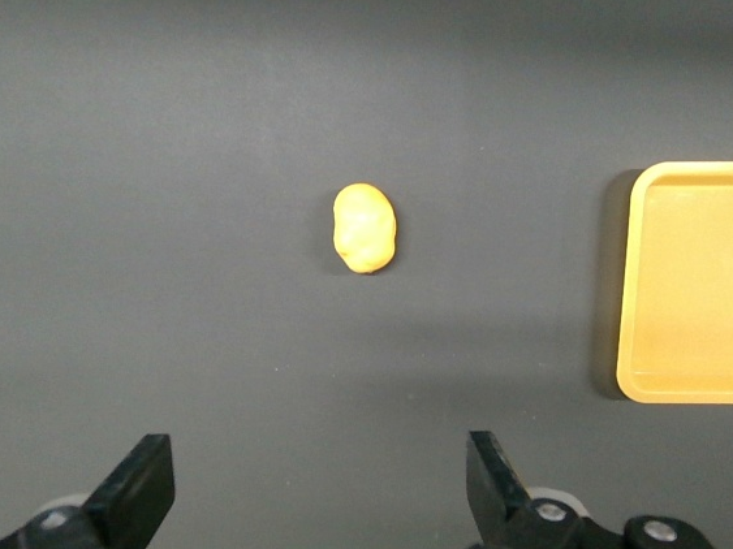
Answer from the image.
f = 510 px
Input: Estimate depth: the surface at [577, 429].
Output: ~59.9 centimetres
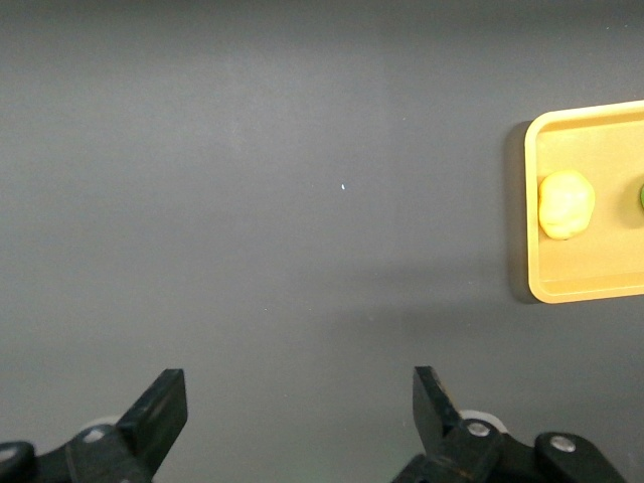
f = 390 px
Input: Estimate depth: the surface at [209, 46].
Output: ~52.6 centimetres
